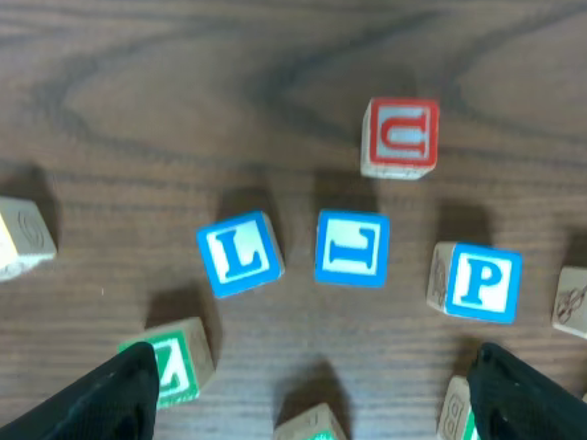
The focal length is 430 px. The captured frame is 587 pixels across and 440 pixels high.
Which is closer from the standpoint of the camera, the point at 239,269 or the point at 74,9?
the point at 239,269

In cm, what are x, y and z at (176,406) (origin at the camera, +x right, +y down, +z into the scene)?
(-5.7, 9.1, 21.2)

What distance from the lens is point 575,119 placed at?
0.211 m

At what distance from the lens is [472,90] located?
0.214 meters

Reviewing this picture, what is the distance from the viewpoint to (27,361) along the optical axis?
0.217 meters

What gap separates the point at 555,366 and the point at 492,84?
0.144m

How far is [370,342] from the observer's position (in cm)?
21.0

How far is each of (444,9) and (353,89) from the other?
0.064 m

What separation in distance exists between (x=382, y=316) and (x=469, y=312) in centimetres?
4.5

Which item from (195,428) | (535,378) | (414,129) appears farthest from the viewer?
(195,428)

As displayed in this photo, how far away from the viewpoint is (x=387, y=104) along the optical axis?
18.6 cm

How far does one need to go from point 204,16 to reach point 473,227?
17.4 centimetres

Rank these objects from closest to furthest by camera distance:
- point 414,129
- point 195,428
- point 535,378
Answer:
1. point 535,378
2. point 414,129
3. point 195,428

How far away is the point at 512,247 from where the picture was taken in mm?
209

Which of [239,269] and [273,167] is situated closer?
[239,269]

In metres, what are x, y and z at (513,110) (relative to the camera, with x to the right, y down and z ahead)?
(0.112, -0.056, 0.213)

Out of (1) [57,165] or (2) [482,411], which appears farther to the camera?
(1) [57,165]

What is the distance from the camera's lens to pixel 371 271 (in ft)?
0.597

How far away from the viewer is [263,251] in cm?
18.5

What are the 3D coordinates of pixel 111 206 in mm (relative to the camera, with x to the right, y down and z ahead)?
(-91, -7, 220)

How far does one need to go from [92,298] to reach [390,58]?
0.193m

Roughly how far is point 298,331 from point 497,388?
0.448ft

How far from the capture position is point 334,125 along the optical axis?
217 mm
